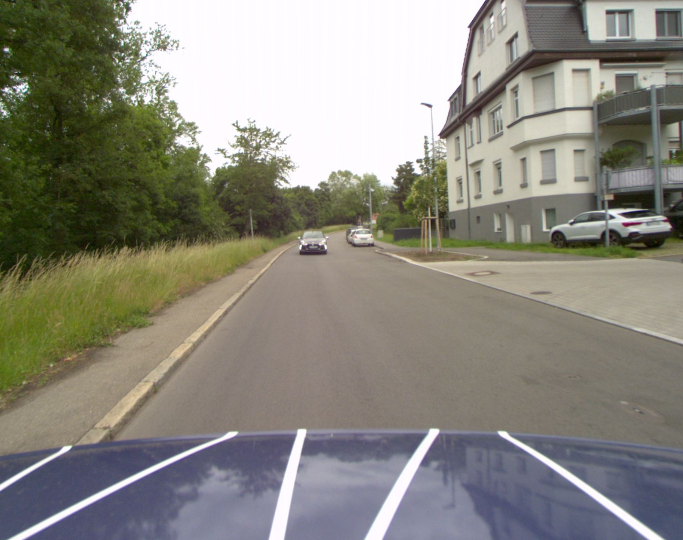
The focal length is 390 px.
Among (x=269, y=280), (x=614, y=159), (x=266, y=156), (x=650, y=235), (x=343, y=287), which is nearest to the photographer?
(x=343, y=287)

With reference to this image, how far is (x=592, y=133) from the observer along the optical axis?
1918cm

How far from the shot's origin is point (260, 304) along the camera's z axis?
8807 mm

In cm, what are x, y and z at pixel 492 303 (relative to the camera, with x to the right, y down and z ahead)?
(311, 66, 878)

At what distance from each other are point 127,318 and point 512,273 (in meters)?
10.6

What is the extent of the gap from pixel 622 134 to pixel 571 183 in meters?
3.54

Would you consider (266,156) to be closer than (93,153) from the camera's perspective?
No

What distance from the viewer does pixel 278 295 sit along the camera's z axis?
32.8ft

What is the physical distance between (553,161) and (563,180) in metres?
1.10

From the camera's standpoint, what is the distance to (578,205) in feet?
64.5

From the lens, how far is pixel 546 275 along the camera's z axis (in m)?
11.6

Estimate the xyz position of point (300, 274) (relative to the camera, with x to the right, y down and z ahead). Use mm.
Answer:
(-1617, 143, 14520)

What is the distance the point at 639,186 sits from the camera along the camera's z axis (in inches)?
710

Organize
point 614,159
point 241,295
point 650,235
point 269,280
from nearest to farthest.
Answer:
point 241,295 < point 269,280 < point 650,235 < point 614,159

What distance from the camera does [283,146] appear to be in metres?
39.3

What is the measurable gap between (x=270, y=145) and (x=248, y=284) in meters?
30.1

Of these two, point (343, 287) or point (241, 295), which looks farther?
point (343, 287)

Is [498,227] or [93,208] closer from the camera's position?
[93,208]

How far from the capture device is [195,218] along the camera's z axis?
28.4 m

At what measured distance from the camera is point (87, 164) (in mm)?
16258

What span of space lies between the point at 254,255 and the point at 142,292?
44.5 ft

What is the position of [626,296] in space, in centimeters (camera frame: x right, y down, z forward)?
(559, 48, 855)

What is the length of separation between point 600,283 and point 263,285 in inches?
344
